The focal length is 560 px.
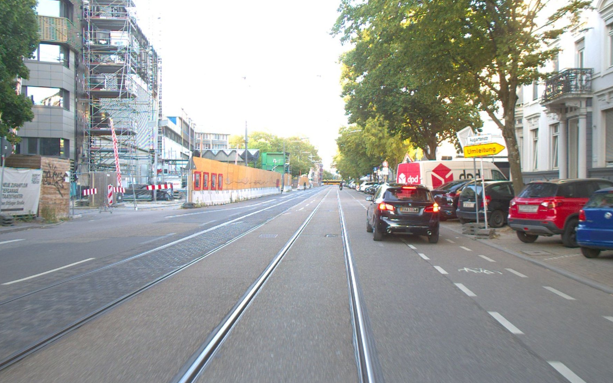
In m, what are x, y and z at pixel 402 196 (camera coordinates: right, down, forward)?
(2.58, 0.13, 15.17)

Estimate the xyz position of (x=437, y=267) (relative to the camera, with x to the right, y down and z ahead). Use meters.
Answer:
(2.42, 1.34, 10.45)

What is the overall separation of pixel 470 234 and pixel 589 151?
9825 mm

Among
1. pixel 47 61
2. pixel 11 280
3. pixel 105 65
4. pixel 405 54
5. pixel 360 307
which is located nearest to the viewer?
pixel 360 307

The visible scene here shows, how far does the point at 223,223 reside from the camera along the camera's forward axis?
21.3 metres

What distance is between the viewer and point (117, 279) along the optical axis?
885 cm

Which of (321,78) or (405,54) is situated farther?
(321,78)

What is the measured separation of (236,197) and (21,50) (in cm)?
2777

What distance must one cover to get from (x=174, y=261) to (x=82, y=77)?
129ft

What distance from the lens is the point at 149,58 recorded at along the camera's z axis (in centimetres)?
4527

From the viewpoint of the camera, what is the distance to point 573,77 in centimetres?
2580

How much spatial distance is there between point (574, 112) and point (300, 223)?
13.7 metres

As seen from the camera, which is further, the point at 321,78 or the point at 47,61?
the point at 47,61

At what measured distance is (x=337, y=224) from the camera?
20.2m

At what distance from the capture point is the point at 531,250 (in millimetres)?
12841

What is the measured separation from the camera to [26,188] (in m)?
21.6

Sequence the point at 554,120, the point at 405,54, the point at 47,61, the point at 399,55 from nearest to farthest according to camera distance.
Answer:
the point at 405,54 → the point at 399,55 → the point at 554,120 → the point at 47,61

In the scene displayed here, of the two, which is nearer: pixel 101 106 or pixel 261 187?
pixel 101 106

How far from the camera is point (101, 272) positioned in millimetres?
9574

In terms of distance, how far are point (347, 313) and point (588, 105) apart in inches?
838

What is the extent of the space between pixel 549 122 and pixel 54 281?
26223mm

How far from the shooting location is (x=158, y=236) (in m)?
16.4

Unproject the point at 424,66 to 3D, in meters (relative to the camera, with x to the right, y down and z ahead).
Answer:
(4.48, -4.51, 21.23)
